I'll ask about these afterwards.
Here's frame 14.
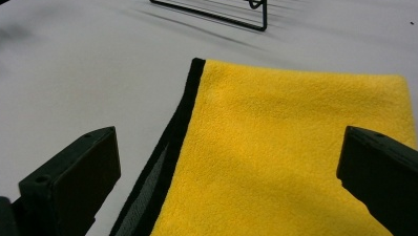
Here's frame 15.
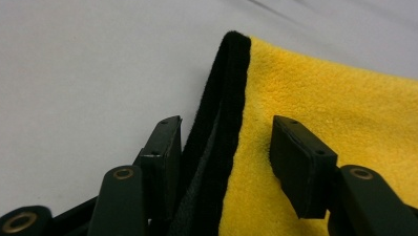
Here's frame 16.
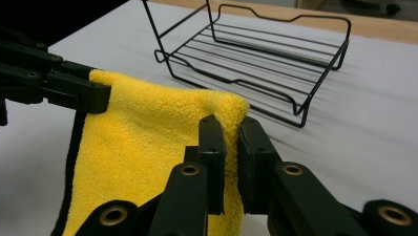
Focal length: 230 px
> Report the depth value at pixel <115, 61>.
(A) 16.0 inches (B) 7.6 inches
A
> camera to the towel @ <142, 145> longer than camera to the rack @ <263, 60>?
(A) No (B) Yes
A
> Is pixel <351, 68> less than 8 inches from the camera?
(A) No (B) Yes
A
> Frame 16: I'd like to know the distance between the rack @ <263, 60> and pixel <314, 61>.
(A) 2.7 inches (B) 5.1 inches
A
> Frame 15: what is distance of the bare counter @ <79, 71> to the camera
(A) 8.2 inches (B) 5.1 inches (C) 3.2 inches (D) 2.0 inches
B
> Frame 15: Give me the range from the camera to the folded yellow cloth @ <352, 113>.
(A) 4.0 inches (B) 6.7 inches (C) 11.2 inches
A
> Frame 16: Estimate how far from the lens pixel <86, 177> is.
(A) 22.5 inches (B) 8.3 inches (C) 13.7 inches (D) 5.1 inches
D
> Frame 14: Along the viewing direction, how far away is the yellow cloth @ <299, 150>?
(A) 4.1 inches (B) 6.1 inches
B
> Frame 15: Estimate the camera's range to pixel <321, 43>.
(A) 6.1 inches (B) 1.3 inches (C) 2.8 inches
A
